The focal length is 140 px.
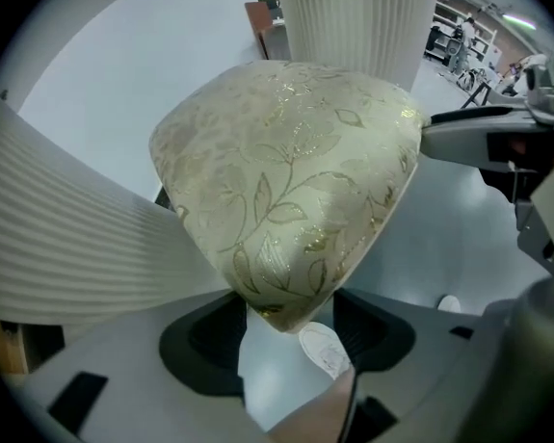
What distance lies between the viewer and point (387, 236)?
0.414 m

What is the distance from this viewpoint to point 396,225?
1.337 ft

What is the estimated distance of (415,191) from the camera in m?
0.400

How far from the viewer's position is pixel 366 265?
1.390ft
